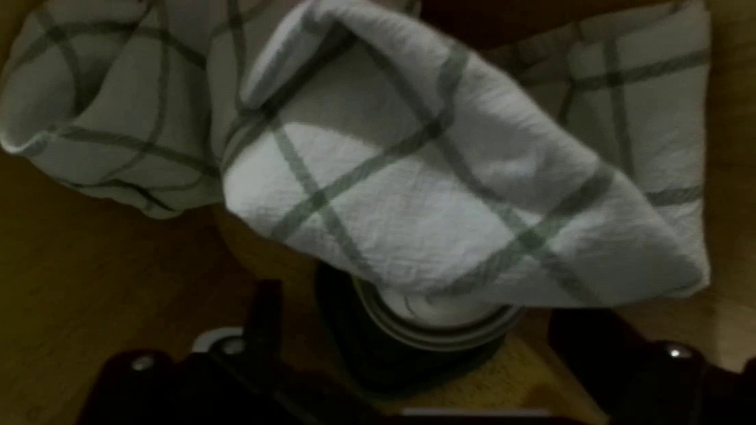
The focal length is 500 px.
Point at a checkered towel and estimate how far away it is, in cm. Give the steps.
Pixel: (307, 111)
Endpoints: (4, 148), (703, 155)
Apparent span = sqrt((703 - 4)^2 + (155 - 148)^2) = 699 px
Real span: about 20.7 cm
Distance = focal length * real span / apparent span = 500 * 20.7 / 699 = 14.8 cm
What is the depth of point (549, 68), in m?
0.195
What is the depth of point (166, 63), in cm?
17.4
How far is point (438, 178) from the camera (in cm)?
12.7
